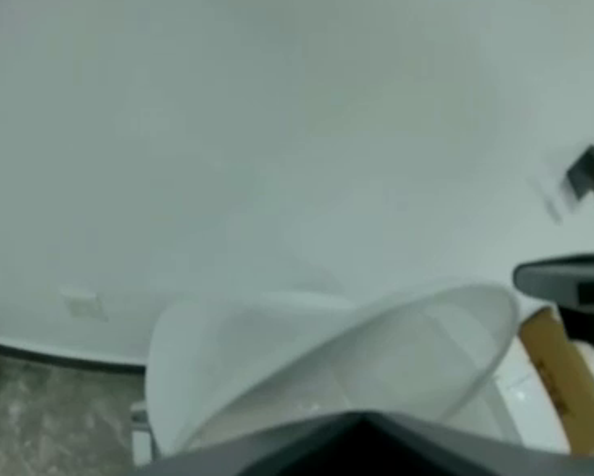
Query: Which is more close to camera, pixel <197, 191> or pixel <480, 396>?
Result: Pixel <197, 191>
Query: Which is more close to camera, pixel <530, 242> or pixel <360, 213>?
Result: Pixel <360, 213>
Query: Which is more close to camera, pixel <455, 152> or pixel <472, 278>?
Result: Pixel <455, 152>
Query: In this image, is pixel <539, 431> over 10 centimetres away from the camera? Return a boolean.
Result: True
